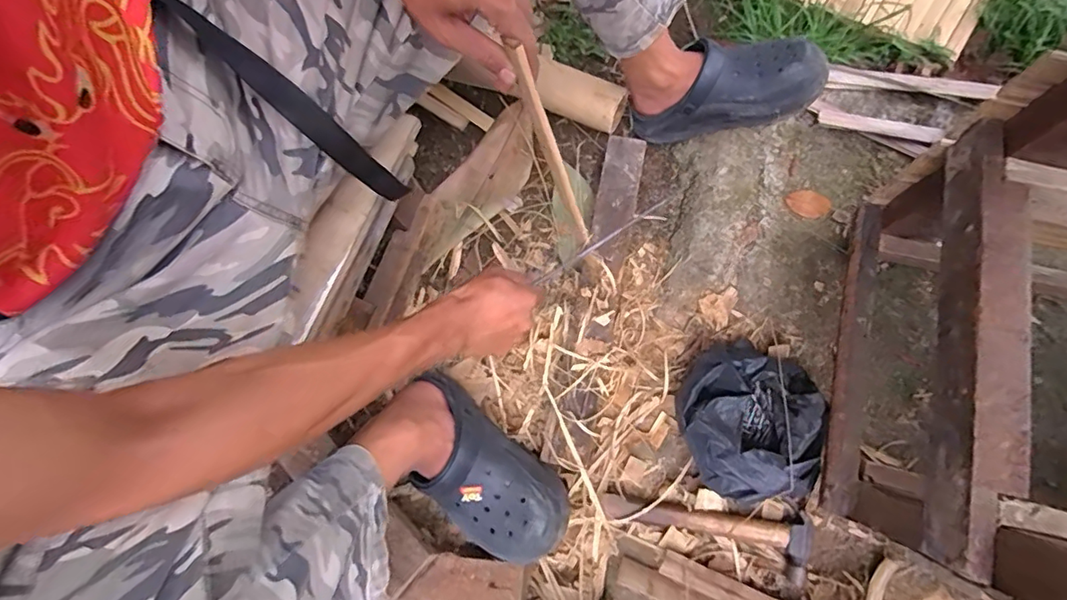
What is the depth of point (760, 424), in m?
0.573
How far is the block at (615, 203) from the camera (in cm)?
75.3
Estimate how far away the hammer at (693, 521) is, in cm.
60.7
